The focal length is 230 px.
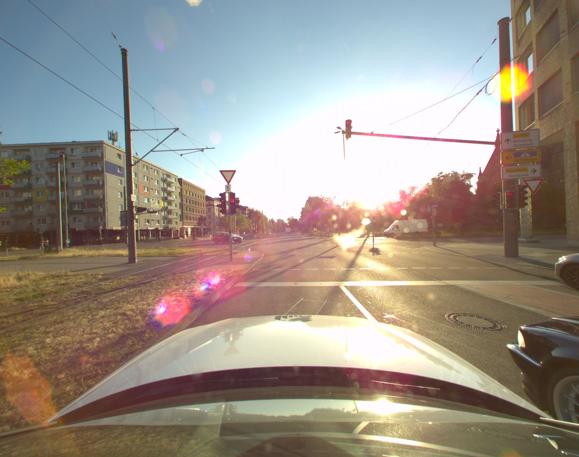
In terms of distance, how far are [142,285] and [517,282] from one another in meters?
10.9

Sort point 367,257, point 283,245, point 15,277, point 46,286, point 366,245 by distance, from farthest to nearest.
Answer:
1. point 283,245
2. point 366,245
3. point 367,257
4. point 15,277
5. point 46,286

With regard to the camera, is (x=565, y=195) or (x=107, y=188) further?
(x=107, y=188)

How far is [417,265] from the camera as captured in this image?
9.43 m

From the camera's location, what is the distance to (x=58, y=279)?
822 cm

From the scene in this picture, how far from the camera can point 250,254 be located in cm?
1468

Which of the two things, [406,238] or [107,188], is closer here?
[406,238]

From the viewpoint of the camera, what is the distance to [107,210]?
153 feet

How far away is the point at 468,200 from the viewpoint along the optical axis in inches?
2097

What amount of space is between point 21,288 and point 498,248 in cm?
2249

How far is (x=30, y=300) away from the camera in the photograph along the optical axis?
5824 millimetres

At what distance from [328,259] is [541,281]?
7.51m

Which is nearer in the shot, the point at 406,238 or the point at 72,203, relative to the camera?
the point at 406,238

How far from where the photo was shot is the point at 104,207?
46.2 metres

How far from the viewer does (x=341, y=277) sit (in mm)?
7225

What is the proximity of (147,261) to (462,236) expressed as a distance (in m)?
34.1

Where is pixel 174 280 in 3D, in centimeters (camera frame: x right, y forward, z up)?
(-363, 714, -163)

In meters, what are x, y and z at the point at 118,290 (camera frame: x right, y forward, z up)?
(-4.89, 6.50, -1.76)

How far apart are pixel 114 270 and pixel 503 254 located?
19.1m

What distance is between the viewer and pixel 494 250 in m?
13.5

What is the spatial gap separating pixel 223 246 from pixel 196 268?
15107mm

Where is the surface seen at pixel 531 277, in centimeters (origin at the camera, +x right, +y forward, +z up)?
(755, 703, -150)

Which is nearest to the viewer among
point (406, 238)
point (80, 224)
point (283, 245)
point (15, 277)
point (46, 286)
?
point (46, 286)
